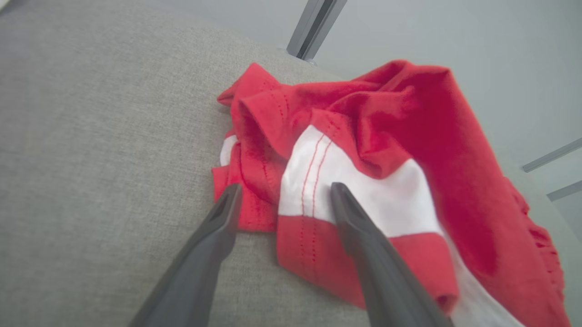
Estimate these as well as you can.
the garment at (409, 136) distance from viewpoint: 11.6 cm.
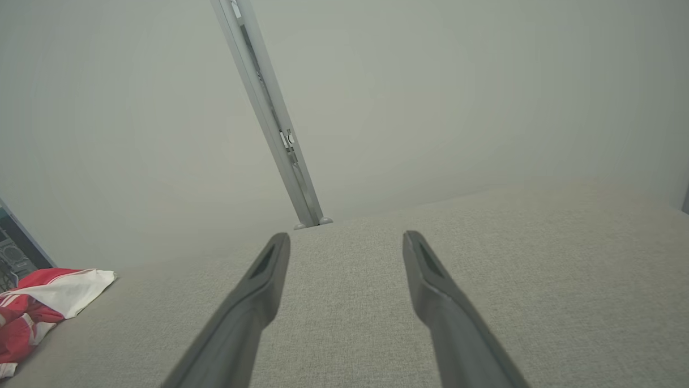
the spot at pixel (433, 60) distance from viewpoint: 61.6 cm.
